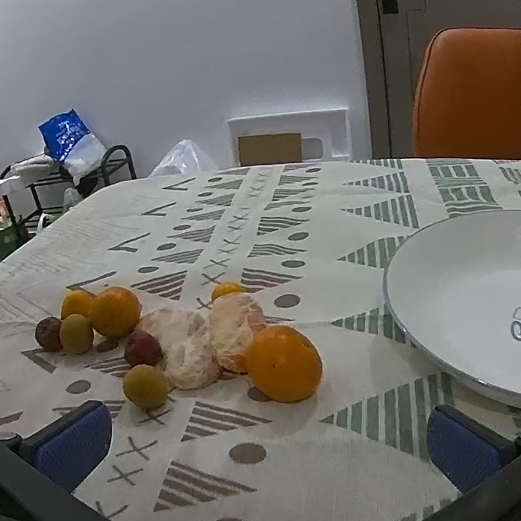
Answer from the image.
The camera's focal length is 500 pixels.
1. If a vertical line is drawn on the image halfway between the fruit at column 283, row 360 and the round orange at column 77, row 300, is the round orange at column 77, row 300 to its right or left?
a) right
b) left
b) left
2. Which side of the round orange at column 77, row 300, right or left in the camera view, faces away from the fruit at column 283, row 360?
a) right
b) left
b) left
